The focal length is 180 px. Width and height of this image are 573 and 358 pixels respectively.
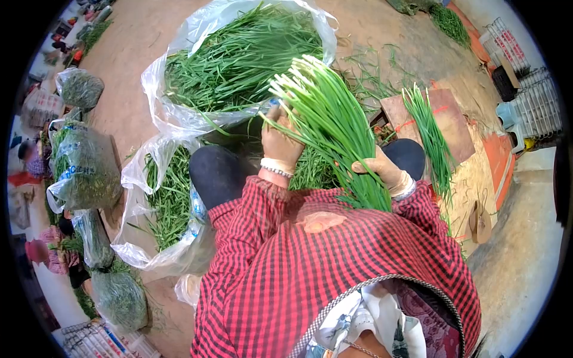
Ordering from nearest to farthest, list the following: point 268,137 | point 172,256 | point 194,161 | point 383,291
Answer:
point 383,291 < point 268,137 < point 194,161 < point 172,256

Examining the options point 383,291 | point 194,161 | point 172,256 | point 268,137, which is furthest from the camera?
point 172,256

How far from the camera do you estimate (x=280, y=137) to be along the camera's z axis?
0.345 meters

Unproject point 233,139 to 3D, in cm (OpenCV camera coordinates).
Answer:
(-24.8, -18.6, 78.2)

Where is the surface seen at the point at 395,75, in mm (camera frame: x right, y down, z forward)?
(631, -628, 812)

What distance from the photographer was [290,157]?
354 millimetres

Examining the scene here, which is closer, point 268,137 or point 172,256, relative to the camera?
point 268,137

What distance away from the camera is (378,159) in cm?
29.0

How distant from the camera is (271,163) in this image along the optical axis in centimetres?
34.5

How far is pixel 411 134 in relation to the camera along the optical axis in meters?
0.500

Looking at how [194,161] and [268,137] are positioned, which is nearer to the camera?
[268,137]

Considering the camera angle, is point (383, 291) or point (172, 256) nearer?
point (383, 291)

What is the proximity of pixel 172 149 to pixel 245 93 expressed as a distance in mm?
321

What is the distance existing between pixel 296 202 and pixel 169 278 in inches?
40.82

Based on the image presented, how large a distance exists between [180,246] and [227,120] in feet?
1.425

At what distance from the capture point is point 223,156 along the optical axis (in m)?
0.433

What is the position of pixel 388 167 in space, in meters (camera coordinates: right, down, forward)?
(0.174, -0.024, 0.287)

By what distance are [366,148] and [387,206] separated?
121 mm

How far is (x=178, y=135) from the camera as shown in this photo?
43.3 cm

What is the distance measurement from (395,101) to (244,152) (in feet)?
2.136

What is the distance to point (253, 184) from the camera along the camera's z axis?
33.3cm

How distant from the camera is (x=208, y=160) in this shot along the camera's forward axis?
0.400 meters

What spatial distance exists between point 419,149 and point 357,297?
1.296 ft
